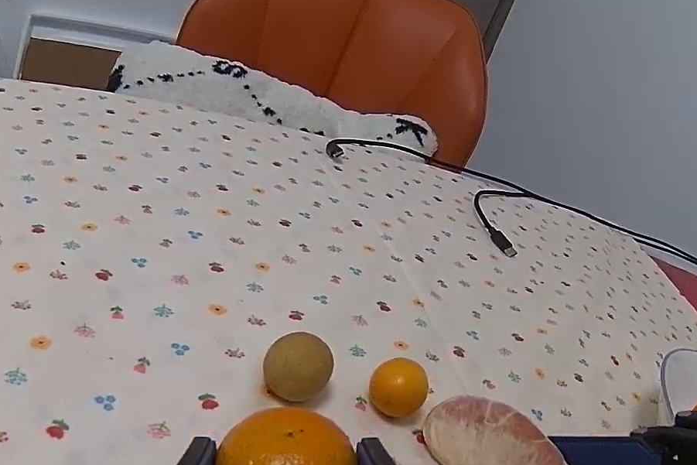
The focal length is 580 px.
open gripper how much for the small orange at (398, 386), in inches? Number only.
1.0
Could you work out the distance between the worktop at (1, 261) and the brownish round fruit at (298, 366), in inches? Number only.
5.4
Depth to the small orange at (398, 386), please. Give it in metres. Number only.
0.225
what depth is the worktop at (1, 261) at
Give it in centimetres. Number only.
22.9
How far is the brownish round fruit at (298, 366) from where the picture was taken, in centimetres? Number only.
21.3
